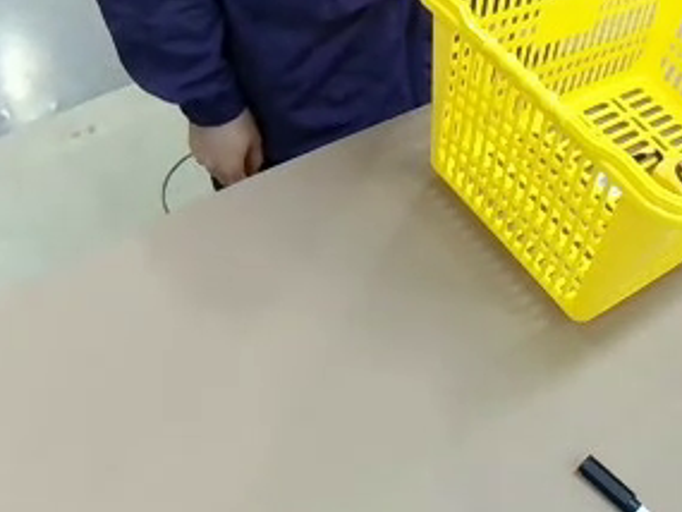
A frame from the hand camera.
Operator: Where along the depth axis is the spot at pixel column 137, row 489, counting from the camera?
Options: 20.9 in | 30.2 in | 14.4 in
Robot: 20.9 in
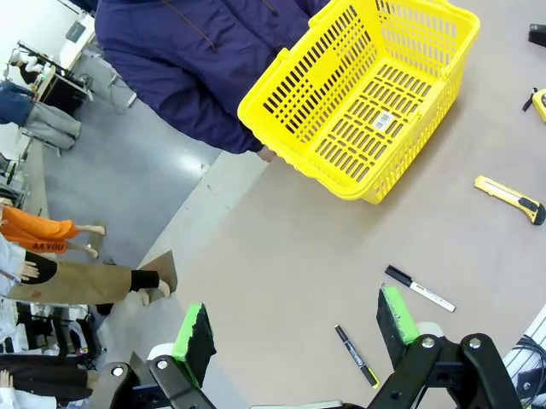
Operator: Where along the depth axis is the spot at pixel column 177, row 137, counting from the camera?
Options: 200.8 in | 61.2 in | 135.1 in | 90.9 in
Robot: 90.9 in
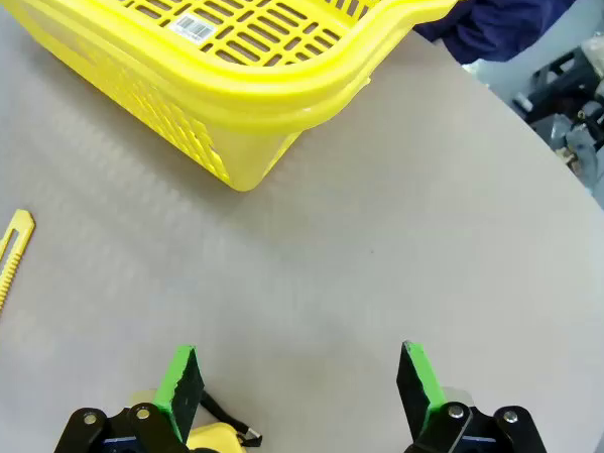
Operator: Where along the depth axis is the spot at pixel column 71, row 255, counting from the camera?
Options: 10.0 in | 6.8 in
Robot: 10.0 in
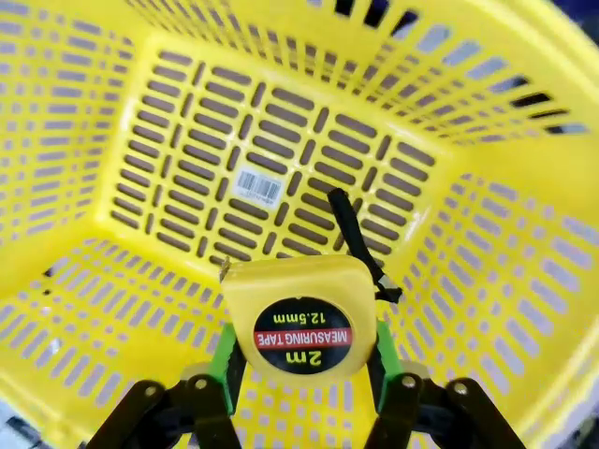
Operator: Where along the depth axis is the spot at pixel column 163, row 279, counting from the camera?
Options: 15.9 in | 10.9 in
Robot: 10.9 in
